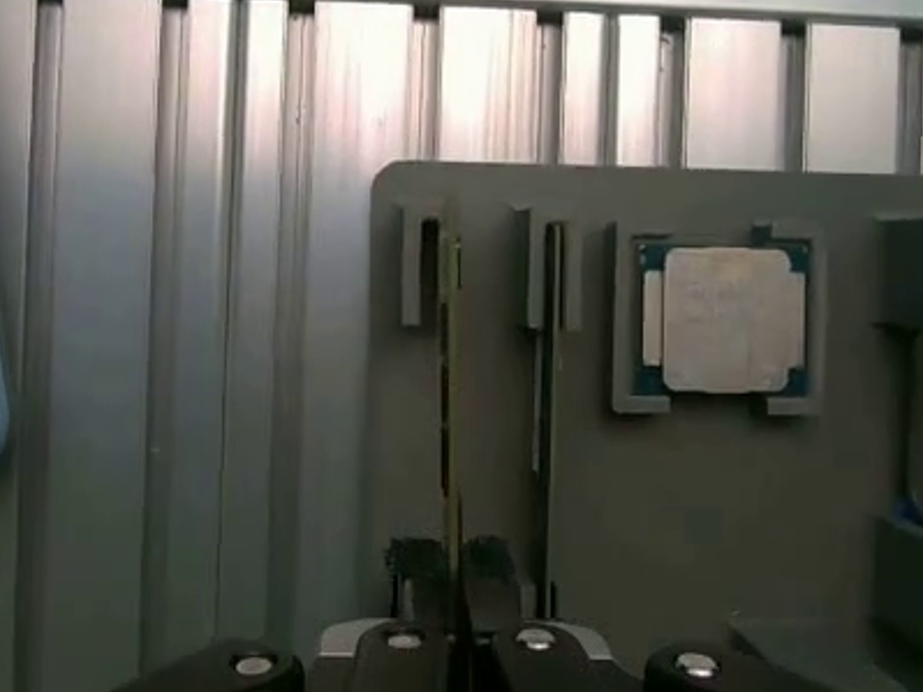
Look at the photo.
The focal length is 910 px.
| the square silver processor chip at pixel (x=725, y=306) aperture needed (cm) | 5 |
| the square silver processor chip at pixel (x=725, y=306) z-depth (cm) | 27 |
